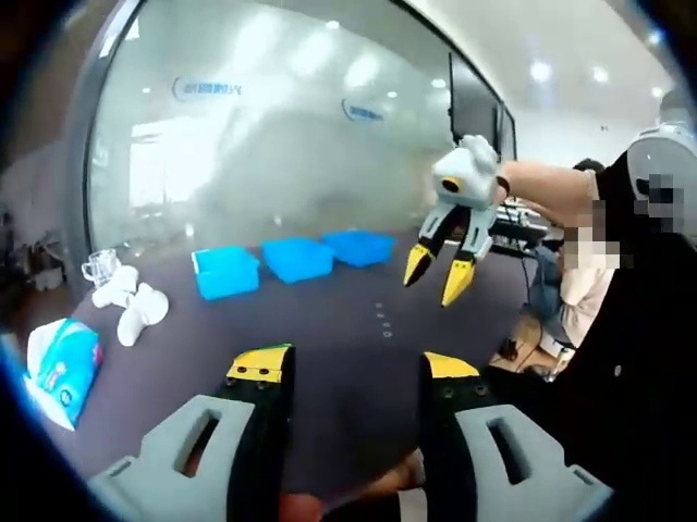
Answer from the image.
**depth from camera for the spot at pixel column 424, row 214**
132.6 cm

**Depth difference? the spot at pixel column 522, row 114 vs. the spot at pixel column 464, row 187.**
206.3 cm

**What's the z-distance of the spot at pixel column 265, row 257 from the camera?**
51.2 cm

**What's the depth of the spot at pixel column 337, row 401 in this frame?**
17.4 cm

